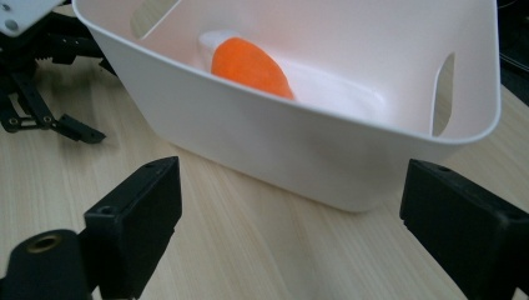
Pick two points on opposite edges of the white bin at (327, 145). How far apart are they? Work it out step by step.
Actual size ≈ 24.0 cm
Edges: (137, 105), (499, 105)
Size in the image = 499 − 137 = 362 px
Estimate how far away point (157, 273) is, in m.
0.229
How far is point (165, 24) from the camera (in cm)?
25.6
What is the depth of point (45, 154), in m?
0.273
